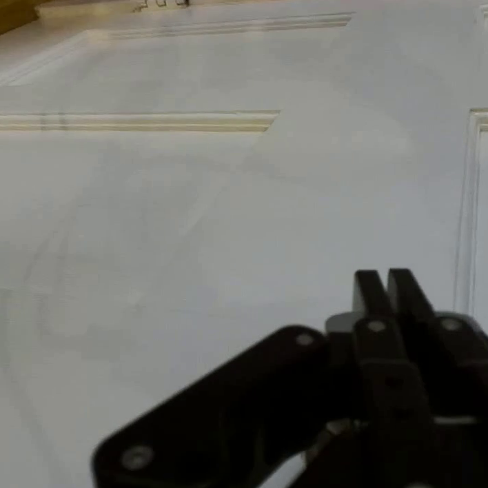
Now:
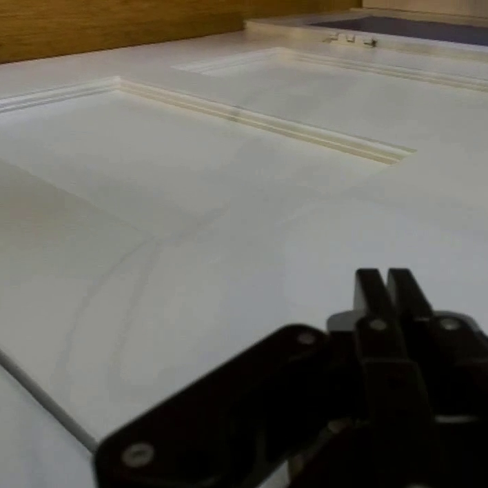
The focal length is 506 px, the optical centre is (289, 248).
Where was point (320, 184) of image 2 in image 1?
[200, 174]
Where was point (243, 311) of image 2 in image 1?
[189, 346]
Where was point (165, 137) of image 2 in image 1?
[6, 172]
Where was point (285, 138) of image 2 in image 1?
[141, 134]
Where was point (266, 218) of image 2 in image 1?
[163, 232]
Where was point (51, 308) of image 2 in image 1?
out of view
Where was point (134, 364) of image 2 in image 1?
hidden
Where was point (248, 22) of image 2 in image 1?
[40, 8]
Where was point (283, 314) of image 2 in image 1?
[231, 333]
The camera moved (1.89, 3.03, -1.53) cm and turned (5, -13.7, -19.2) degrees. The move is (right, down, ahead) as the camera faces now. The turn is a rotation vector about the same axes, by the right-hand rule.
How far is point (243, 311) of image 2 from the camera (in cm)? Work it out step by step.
In image 1: (189, 346)
Lens distortion: small
Without the rotation = (189, 346) rotated by (-5, 13.7, 19.2) degrees = (275, 371)
Parallax in y = 371 - 311 = 60 px
Pixels from centre = 371 - 248 = 123 px
Depth = (focal length * move down - pixels from centre * move ahead) / parallax = (506 * 3.03 - 123 * (-1.53)) / 60 = (1533.18 - (-188.19)) / 60 = 1721.37 / 60 = 28.7 cm
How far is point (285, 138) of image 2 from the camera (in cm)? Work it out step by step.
In image 1: (141, 134)
Lens distortion: small
Without the rotation = (141, 134) rotated by (-5, 13.7, 19.2) degrees = (301, 161)
Parallax in y = 161 - 138 = 23 px
Pixels from centre = 161 - 248 = -87 px
Depth = (focal length * move down - pixels from centre * move ahead) / parallax = (506 * 3.03 - (-87) * (-1.53)) / 23 = (1533.18 - 133.11) / 23 = 1400.07 / 23 = 60.9 cm
